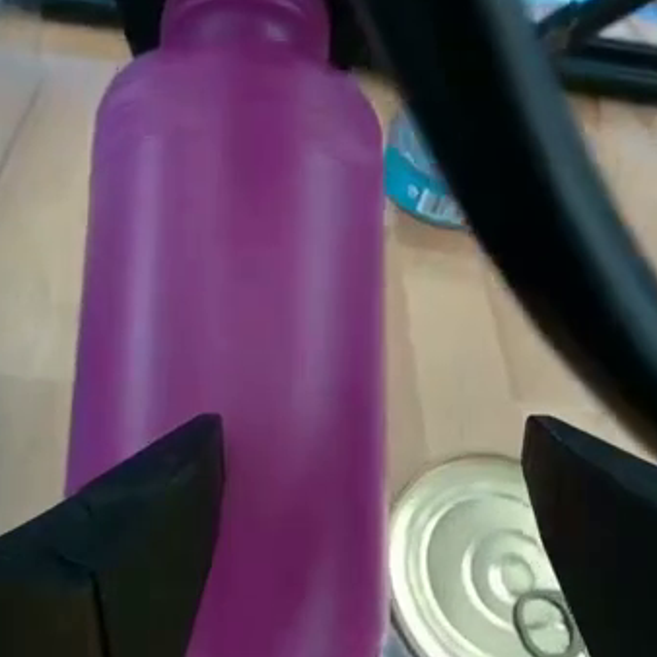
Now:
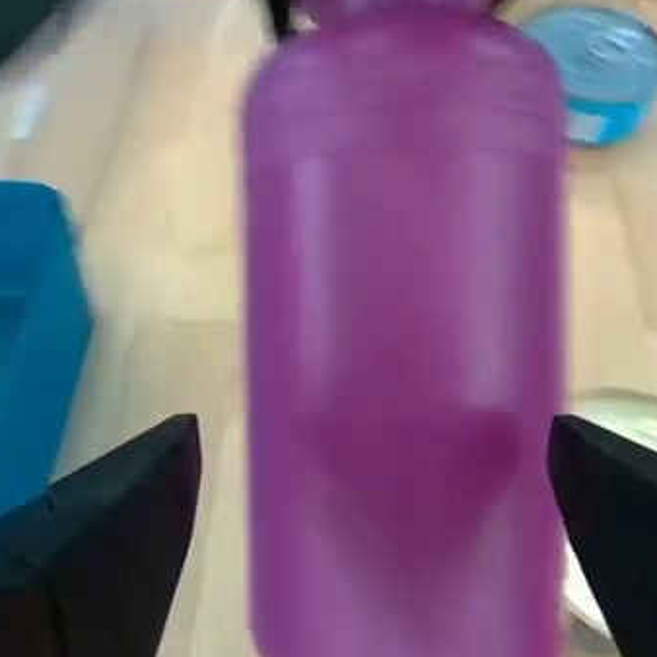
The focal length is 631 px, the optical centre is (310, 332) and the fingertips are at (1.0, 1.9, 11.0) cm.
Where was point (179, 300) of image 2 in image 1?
[48, 361]
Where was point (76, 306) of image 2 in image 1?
out of view
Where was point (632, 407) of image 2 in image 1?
[498, 468]
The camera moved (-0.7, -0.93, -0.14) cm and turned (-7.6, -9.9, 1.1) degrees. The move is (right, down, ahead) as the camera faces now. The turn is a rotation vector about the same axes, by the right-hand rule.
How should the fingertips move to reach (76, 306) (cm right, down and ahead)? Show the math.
Match in image 1: out of view, so can't triangulate
Depth ≈ 26.6 cm
Right of the camera = (x - centre x) * depth / focal length = (76 - 310) * 26.6 / 631 = -9.9 cm
Down from the camera = (y - centre y) * depth / focal length = (306 - 332) * 26.6 / 631 = -1.1 cm
From the fingertips = (right, down, depth) - fingertips = (-9.9, -1.1, 26.6) - (1.0, 1.9, 11.0) = (-10.9, -3.0, 15.6) cm
Between the fingers? no
